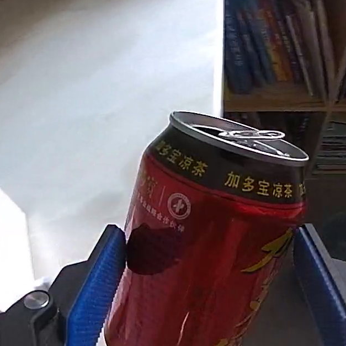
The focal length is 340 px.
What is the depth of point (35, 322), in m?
0.062
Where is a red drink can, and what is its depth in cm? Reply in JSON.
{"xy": [202, 266], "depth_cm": 10.0}
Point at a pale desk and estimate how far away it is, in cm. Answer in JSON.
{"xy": [54, 96], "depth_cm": 34.4}
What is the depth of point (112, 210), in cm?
26.9
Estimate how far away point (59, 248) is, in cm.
25.3
